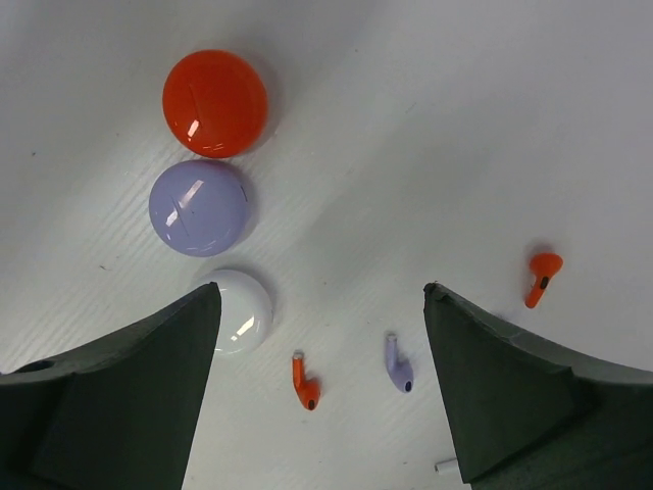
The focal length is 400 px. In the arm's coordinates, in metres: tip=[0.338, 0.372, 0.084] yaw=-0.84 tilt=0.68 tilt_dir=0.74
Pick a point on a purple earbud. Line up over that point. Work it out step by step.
Purple earbud: at (400, 372)
Going straight down, the gripper lands at: (322, 251)
Gap right in the picture ≈ 0.045 m
Gap up in the picture ≈ -0.068 m
Picture right, in the arm's axes = (cos(yaw), sin(yaw)) = (cos(-0.84), sin(-0.84)) = (0.667, -0.745)
Picture up, in the arm's axes = (-sin(yaw), cos(yaw)) = (0.745, 0.667)
Move = gap right * picture right + gap up * picture up = 0.045 * (0.667, -0.745) + (-0.068) * (0.745, 0.667) = (-0.021, -0.079) m
New position = tip + move = (0.338, 0.372) + (-0.021, -0.079) = (0.317, 0.293) m
Distance to move = sqrt((-0.021)^2 + (-0.079)^2) = 0.082 m
Already lined up (within 0.02 m)? 0.082 >= 0.02, so no
